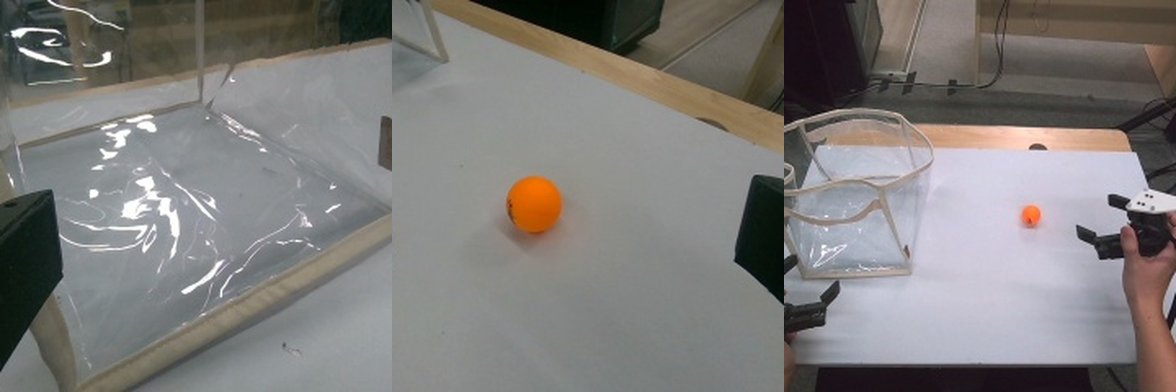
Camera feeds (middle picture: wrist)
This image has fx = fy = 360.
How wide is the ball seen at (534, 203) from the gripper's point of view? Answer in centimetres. 3.8 cm.
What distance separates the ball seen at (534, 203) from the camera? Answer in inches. 9.5 in.
